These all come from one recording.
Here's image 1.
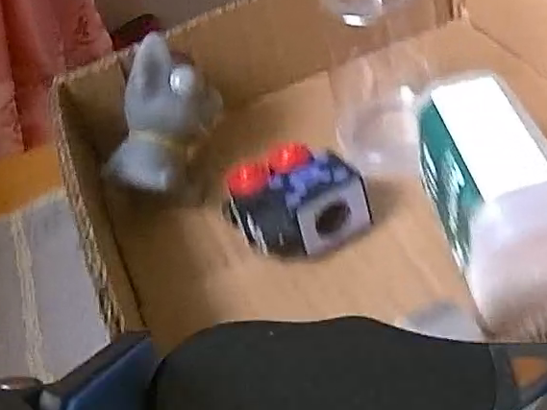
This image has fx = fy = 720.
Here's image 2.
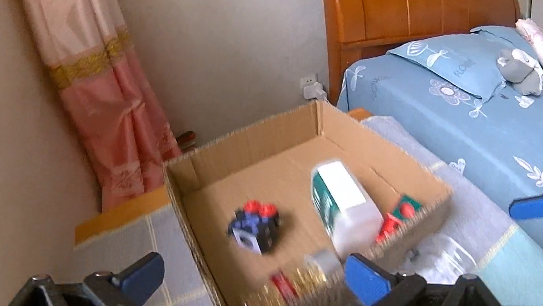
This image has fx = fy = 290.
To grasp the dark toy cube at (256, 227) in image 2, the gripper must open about 5.0 centimetres.
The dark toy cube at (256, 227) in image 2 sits 29.4 centimetres from the camera.
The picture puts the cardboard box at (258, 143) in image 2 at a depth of 41.1 centimetres.
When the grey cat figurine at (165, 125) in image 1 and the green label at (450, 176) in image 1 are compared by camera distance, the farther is the grey cat figurine.
